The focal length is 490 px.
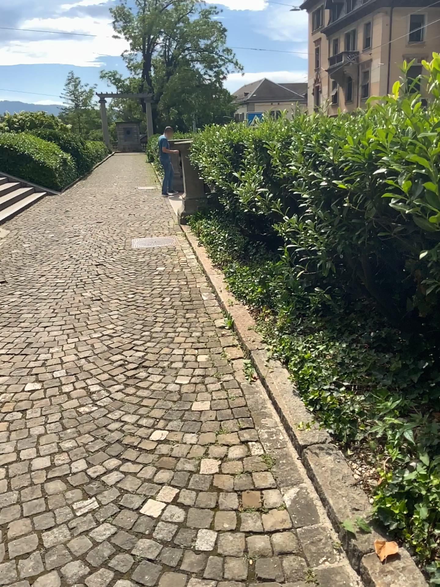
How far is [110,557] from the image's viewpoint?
1758 millimetres

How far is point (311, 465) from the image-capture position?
2.11 m

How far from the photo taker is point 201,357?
3355mm

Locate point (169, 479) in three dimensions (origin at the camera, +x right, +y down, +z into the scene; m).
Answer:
(-0.22, 0.85, 2.16)

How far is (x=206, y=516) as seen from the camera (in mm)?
1936

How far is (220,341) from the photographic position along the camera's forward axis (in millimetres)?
3600

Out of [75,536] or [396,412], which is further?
[396,412]

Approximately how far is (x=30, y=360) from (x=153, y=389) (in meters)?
1.04

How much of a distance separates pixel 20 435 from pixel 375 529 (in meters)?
1.77

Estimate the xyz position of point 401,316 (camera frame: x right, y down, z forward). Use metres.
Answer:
(1.09, 0.18, 2.93)

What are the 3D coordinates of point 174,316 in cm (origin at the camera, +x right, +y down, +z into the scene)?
(-38, 25, 416)

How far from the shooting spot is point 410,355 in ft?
8.69

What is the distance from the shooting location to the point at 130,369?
3229mm

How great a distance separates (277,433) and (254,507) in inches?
19.9

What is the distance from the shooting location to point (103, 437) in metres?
2.47

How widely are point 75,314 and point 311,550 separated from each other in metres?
3.07

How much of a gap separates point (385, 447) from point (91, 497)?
1253 millimetres

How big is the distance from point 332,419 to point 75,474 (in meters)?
1.22

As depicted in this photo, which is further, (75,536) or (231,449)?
(231,449)

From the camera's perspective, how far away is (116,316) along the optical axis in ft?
13.8
